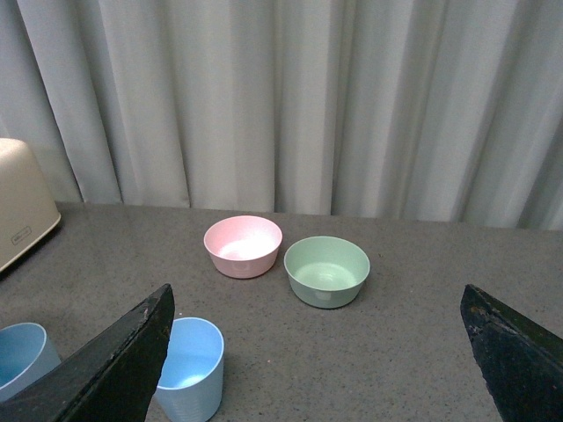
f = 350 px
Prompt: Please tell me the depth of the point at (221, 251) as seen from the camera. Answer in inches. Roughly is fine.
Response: 22in.

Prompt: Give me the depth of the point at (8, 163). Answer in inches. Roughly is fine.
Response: 20in.

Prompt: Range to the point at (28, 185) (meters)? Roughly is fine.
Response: 0.56m.

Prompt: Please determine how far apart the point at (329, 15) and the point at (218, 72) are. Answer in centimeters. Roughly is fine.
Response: 19cm.

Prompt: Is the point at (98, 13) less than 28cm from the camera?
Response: Nope.

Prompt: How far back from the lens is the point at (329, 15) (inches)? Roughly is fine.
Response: 20in.

